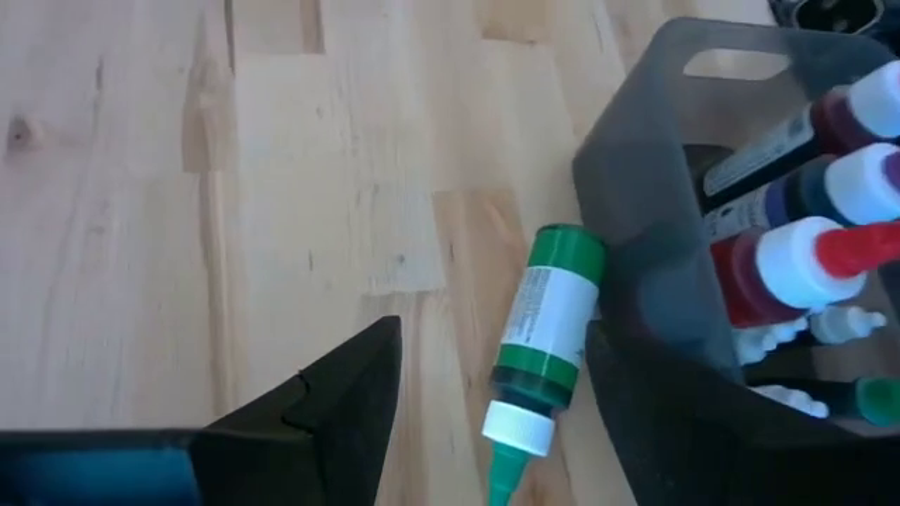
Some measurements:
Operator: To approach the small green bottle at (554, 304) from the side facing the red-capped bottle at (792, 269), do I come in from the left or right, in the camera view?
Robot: Right.
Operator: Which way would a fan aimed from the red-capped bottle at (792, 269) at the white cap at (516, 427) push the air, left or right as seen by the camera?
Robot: Left.
